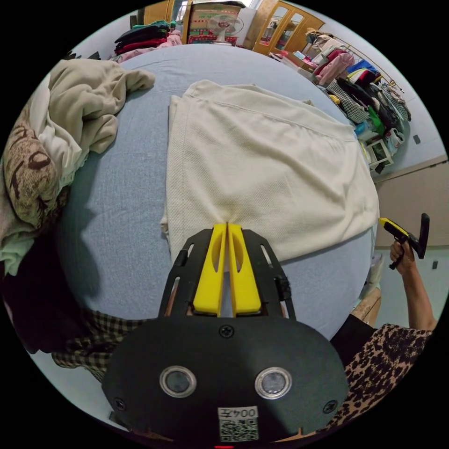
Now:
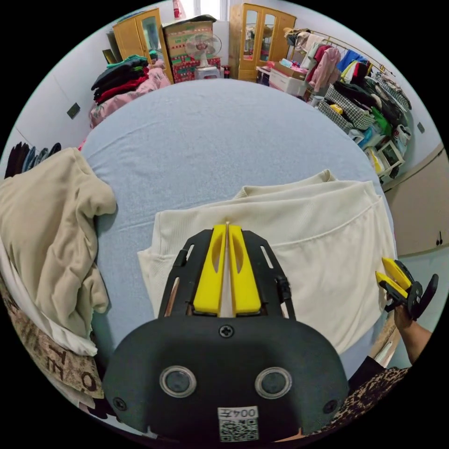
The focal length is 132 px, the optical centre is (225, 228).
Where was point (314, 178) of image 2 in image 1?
[301, 102]
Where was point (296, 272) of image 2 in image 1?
[291, 132]
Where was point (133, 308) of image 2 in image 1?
[143, 139]
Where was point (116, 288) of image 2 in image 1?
[130, 128]
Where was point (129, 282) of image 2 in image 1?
[149, 120]
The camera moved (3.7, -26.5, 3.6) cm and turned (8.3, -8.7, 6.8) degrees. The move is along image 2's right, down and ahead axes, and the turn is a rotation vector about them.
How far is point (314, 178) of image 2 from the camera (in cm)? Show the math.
In image 1: (301, 102)
Lens distortion: too large to triangulate
Depth ≈ 22.5 cm
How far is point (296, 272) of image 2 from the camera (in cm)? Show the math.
In image 1: (291, 132)
Lens distortion: too large to triangulate
Depth ≈ 18.9 cm
